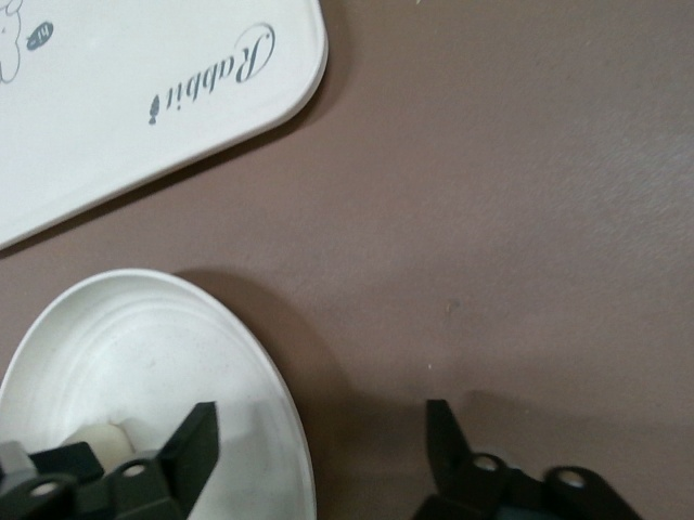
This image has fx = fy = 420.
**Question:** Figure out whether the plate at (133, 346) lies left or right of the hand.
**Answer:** left

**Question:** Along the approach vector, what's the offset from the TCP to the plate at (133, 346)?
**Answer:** roughly 65 mm

